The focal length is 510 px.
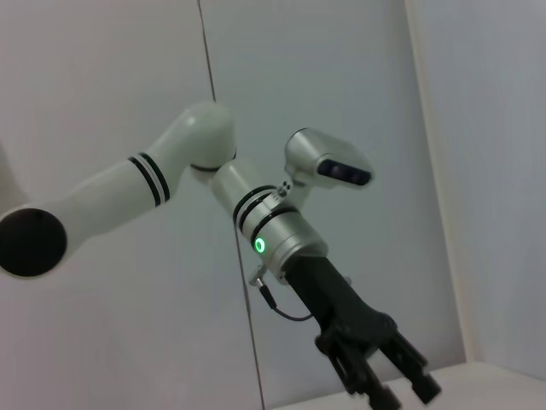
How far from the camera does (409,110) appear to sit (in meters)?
0.924

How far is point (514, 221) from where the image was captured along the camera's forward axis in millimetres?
768

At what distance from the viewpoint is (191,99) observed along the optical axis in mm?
817

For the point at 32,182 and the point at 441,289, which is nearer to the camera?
the point at 32,182

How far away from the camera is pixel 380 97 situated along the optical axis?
910 millimetres

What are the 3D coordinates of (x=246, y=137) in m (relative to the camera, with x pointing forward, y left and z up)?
(0.840, 0.052, 0.113)

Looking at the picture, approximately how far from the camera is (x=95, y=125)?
0.777 m

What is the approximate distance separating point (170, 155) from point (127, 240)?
0.986ft

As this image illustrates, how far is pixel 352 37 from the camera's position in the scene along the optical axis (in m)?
0.897

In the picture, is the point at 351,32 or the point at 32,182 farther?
the point at 351,32

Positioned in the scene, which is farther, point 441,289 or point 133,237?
point 441,289

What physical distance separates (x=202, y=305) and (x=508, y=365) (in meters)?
0.501

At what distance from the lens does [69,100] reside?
2.522 feet

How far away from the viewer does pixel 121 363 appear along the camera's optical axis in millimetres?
772

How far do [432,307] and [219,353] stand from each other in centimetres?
38.5

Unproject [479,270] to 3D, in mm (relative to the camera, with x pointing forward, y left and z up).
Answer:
(864, -334, -106)

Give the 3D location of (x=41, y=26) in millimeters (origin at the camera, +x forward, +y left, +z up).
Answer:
(761, 346, 262)

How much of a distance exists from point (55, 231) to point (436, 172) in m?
0.675

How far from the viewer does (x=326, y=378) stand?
0.867m

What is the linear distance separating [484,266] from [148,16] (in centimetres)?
66.5

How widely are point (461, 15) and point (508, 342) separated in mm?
515
